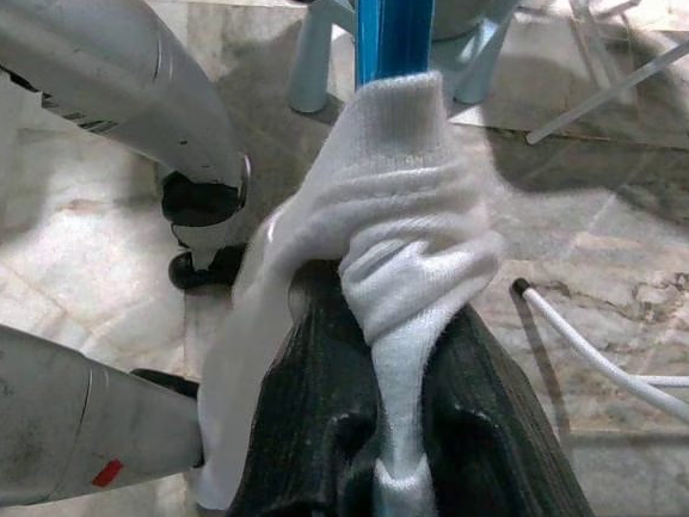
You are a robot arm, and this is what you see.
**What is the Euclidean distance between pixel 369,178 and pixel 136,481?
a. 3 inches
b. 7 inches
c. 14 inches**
c

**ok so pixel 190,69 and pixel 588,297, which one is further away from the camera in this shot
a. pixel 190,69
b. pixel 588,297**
b

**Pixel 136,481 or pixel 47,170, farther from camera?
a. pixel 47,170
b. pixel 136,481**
a

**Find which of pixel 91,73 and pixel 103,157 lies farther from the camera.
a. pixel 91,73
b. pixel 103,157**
b

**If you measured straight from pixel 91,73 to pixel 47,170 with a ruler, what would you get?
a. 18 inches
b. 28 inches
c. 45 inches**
b

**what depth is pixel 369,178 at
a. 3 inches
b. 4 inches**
a

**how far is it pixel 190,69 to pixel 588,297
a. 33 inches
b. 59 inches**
a

